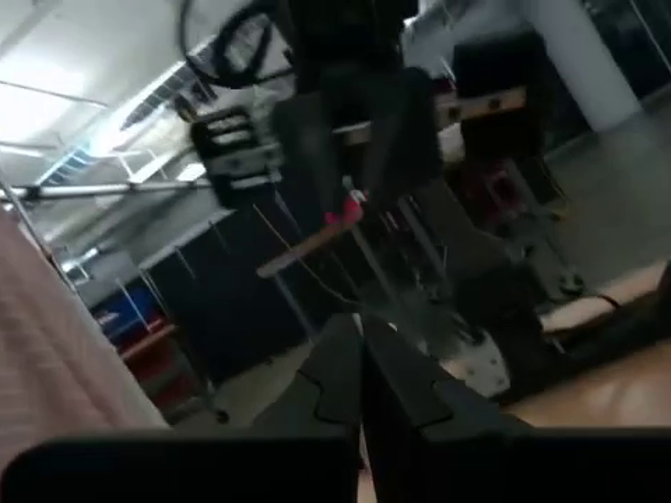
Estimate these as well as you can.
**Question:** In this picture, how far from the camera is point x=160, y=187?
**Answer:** 484 cm.

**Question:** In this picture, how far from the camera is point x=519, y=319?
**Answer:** 49 cm.

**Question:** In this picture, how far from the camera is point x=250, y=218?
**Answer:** 458 cm.

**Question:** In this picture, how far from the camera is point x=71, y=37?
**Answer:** 305 cm.

